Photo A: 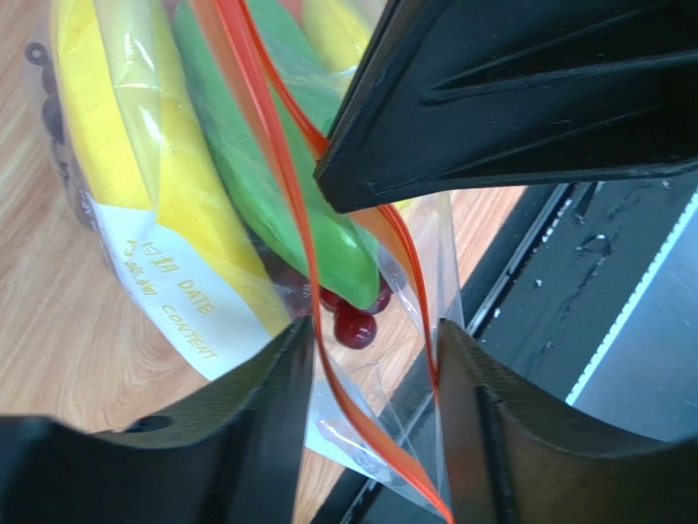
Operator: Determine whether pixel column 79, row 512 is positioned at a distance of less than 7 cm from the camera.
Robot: yes
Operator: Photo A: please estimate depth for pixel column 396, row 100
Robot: approx. 9.8 cm
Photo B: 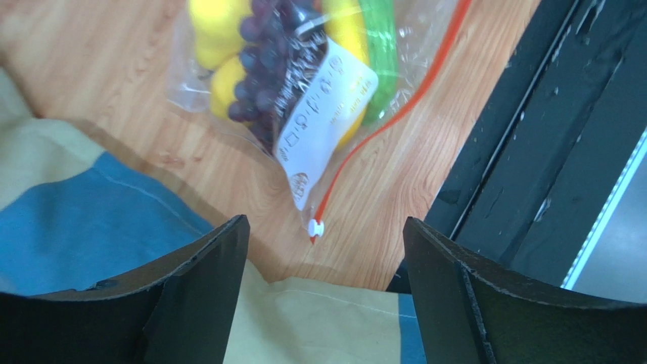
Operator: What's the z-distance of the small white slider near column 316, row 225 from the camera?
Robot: approx. 29.3 cm
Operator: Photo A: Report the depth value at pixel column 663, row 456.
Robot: approx. 3.3 cm
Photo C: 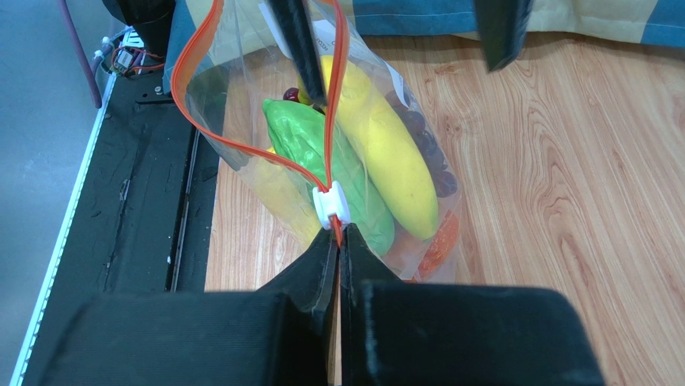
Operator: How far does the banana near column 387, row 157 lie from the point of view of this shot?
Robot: approx. 21.2 cm
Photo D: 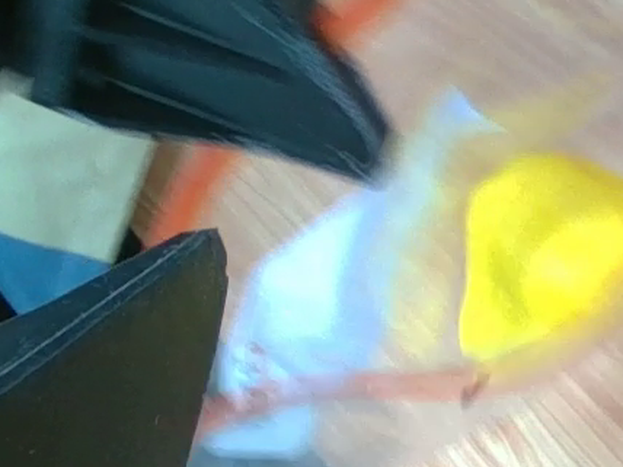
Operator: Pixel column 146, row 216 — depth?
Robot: approx. 60.0 cm
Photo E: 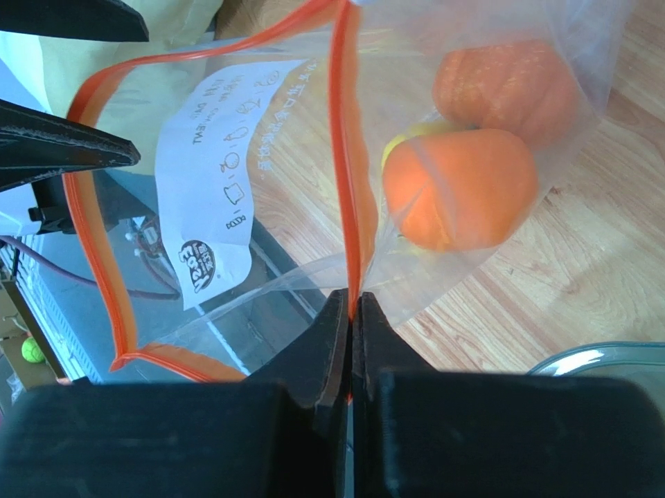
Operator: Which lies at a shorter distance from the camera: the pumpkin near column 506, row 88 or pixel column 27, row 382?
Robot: the pumpkin near column 506, row 88
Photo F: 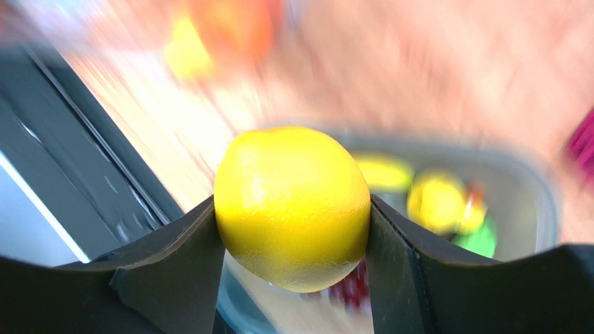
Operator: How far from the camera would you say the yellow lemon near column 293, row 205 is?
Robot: approx. 10.6 cm
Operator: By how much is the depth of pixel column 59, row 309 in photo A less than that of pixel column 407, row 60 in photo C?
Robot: 15.7 cm
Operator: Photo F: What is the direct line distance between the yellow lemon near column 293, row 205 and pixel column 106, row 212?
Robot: approx. 42.1 cm
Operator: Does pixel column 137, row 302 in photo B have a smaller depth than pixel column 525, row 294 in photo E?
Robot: yes
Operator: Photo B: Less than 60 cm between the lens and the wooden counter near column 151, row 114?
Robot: yes
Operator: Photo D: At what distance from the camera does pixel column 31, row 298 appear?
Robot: approx. 56.8 cm
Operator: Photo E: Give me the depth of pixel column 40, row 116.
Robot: approx. 14.6 cm
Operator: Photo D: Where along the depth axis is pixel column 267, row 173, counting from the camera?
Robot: approx. 55.4 cm
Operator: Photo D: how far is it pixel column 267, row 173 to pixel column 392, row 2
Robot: approx. 12.2 cm
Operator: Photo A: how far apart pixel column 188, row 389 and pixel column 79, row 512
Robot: approx. 31.0 cm
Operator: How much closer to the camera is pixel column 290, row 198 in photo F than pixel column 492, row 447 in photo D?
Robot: 34.9 cm
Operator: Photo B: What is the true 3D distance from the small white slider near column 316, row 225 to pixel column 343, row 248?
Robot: approx. 8.3 cm
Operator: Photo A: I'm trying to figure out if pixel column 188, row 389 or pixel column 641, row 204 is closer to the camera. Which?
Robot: pixel column 188, row 389
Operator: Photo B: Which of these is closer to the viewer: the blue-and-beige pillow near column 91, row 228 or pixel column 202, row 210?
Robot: the blue-and-beige pillow near column 91, row 228
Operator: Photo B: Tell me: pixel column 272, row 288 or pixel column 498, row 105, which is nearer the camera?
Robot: pixel column 272, row 288
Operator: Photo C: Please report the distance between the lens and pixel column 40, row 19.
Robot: approx. 53.3 cm
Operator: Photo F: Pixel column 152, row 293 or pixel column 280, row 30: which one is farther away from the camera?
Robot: pixel column 280, row 30
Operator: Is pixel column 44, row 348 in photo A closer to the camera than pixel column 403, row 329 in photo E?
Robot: yes
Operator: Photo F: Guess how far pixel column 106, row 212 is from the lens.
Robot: approx. 42.5 cm
